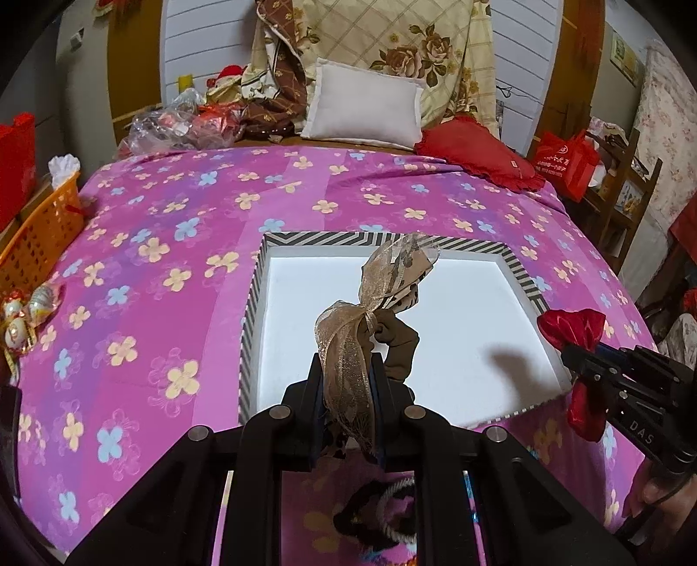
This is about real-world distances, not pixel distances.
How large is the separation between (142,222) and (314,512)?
47.2cm

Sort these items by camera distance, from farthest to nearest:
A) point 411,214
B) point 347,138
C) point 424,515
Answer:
point 347,138 → point 411,214 → point 424,515

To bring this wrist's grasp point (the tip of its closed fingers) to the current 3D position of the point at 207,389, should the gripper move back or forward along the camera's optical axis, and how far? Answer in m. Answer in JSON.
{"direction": "forward", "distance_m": 0.067}

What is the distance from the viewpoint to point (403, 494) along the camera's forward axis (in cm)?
15.0

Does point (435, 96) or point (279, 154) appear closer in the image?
point (279, 154)

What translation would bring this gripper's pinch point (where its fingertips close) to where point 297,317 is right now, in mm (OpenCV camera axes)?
(-50, -11, 128)

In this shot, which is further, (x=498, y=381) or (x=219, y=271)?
(x=219, y=271)

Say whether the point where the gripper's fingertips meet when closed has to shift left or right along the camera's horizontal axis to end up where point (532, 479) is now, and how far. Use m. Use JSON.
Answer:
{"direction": "right", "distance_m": 0.047}

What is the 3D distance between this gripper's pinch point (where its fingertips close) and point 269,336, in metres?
0.13

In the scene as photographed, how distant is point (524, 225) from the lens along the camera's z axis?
47.2cm

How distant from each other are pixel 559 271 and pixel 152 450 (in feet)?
2.04

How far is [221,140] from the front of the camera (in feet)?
2.14

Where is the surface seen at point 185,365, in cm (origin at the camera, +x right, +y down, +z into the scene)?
(-15.2, 6.7, 20.9)

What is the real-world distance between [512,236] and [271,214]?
0.42 m

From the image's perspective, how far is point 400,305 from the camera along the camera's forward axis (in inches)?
5.18

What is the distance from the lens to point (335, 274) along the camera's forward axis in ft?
0.99

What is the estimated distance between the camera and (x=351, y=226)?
37.8 centimetres

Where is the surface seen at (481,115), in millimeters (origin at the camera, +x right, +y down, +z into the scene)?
(519, -694, 783)

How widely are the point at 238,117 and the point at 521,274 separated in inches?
35.73

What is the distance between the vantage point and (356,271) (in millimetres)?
309

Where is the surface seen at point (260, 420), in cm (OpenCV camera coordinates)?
(-2.7, 3.9, 7.2)

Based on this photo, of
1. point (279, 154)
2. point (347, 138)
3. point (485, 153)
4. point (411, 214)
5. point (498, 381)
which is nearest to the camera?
point (498, 381)

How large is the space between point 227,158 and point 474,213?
0.56 meters

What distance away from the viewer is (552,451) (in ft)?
0.57

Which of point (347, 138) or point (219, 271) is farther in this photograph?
point (347, 138)

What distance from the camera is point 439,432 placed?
0.07 meters

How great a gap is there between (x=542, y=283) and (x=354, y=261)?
0.30 m
